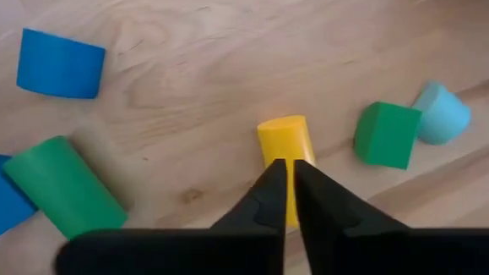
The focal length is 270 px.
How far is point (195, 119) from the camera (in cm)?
16.9
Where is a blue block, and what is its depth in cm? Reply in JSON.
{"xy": [62, 63], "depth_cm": 13.7}
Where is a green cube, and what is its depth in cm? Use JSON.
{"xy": [386, 133], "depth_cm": 16.4}
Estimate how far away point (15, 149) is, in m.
0.159
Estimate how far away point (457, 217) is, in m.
0.208
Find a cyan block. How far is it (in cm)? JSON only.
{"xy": [442, 115], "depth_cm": 17.0}
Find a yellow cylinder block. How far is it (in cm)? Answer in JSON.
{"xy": [284, 140], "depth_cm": 15.2}
